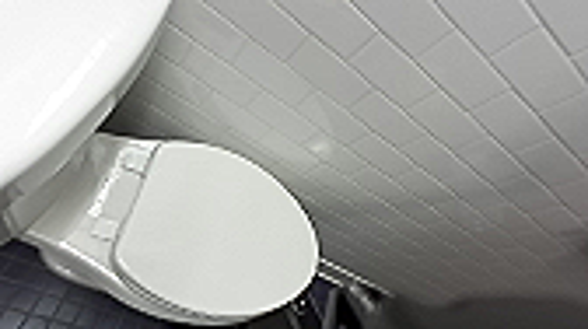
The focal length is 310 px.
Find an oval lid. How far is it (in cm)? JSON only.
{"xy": [218, 250], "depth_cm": 65.2}
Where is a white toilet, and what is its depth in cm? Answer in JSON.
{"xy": [155, 218], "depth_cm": 60.9}
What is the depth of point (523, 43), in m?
0.457
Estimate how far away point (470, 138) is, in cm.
61.8
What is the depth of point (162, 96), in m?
0.695
